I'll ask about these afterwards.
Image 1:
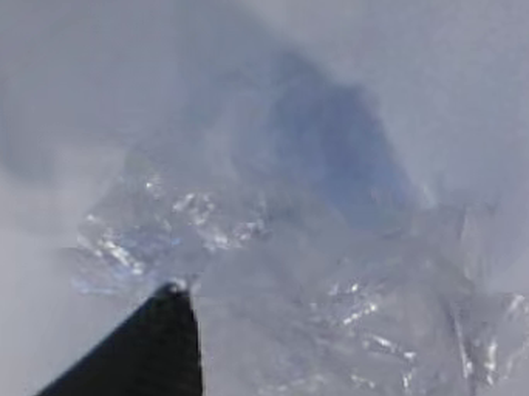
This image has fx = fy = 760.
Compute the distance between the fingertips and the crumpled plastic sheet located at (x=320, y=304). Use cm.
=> ~4.7cm.
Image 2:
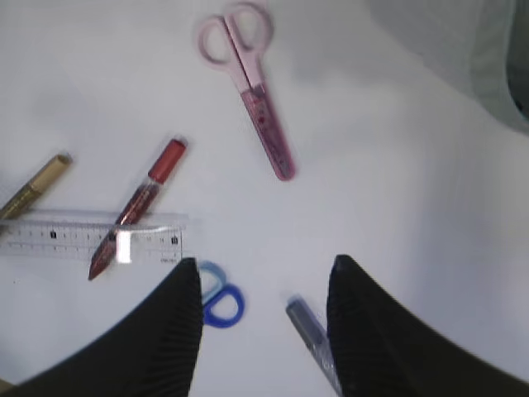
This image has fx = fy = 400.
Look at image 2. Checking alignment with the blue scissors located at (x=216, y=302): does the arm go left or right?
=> Left.
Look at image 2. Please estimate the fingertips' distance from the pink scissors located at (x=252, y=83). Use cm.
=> ~18.9cm.
